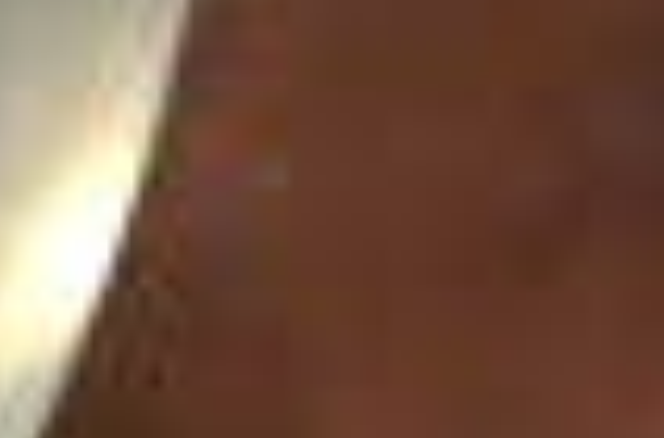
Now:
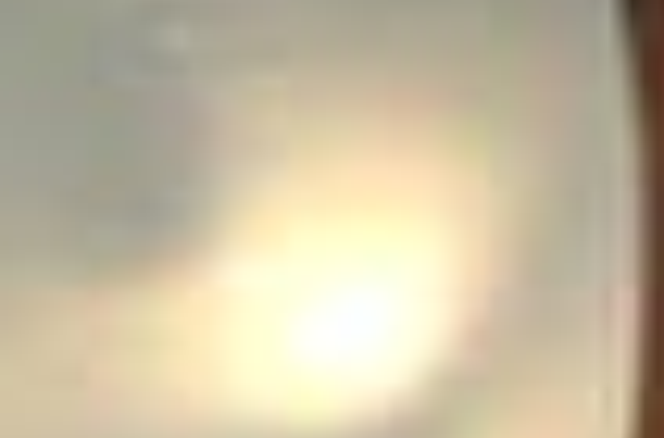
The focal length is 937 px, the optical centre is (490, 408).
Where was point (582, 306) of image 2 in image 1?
out of view
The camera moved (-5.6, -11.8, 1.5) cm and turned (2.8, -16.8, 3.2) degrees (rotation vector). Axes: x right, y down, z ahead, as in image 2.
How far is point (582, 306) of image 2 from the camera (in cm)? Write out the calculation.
Match in image 1: out of view, so can't triangulate
Depth ~ 26.9 cm
